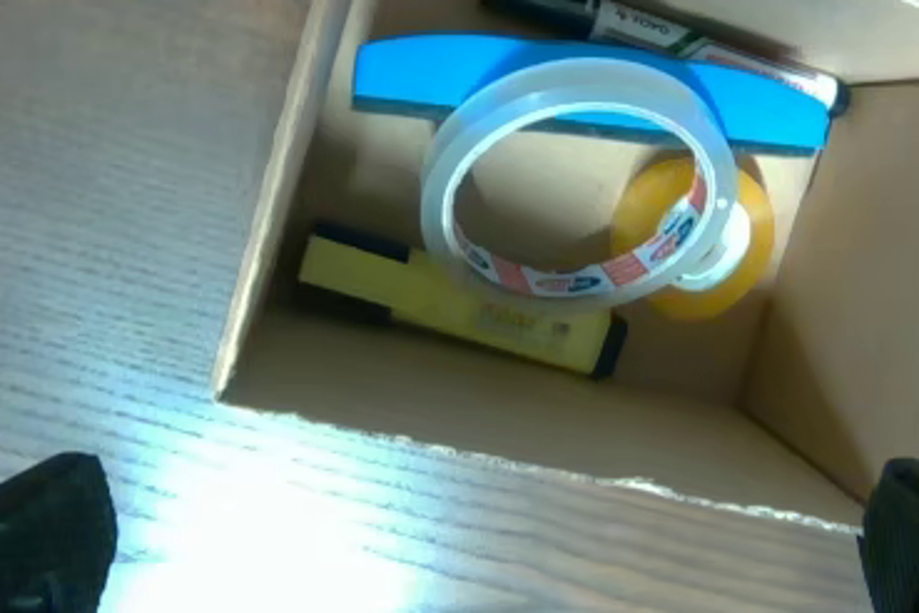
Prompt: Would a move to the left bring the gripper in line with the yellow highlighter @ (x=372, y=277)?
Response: Yes.

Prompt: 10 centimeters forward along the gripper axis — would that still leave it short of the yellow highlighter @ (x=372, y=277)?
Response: Yes.

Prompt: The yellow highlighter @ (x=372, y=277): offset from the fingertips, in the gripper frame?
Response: Left: 3.5 centimeters; down: 6.2 centimeters; forward: 15.6 centimeters.

